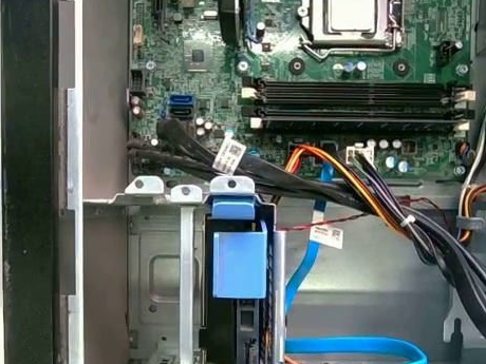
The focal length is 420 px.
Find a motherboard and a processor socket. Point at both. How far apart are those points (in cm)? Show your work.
Motherboard: pixel (343, 61), depth ≈ 29.7 cm
Processor socket: pixel (348, 16), depth ≈ 29.2 cm
Offset across the image ≈ 3.0 cm
Depth offset = 29.7 - 29.2 = 0.5 cm
Distance = √(offset across the image² + depth offset²) = √(3.0² + 0.5²) = 3.0 cm
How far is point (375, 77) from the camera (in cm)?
29.7
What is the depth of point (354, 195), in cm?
25.5
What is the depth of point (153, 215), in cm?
31.9
